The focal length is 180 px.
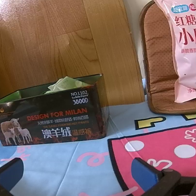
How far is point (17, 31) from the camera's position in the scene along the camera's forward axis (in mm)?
431

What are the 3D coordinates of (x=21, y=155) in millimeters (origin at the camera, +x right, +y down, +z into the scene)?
(-122, 92, 263)

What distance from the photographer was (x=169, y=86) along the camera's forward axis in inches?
16.38

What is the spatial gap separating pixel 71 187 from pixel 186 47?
1.016 ft

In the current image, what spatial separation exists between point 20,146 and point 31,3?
35.1 cm

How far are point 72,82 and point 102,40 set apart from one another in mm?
157

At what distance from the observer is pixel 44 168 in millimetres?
222

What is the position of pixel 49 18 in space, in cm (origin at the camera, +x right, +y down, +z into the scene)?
(-11.5, -20.1, 40.7)

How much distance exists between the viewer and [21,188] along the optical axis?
0.186 metres

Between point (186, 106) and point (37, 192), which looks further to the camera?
point (186, 106)

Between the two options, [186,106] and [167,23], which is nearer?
[186,106]

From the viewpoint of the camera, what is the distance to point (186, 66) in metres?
0.326

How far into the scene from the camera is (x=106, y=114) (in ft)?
1.080

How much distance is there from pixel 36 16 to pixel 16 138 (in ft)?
0.998

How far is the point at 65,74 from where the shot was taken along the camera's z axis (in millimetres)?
467

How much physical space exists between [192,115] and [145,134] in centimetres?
10.0

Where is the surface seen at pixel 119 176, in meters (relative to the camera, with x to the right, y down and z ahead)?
(0.026, 0.086, 0.186)

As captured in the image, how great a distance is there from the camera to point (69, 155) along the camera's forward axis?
0.799 feet

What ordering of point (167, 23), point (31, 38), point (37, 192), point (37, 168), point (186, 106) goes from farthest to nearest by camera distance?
point (31, 38) → point (167, 23) → point (186, 106) → point (37, 168) → point (37, 192)

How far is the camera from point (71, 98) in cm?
26.4

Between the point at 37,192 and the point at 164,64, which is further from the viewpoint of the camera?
the point at 164,64

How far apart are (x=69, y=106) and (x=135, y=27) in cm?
26.5

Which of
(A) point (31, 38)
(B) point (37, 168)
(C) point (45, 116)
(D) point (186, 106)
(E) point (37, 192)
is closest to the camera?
(E) point (37, 192)
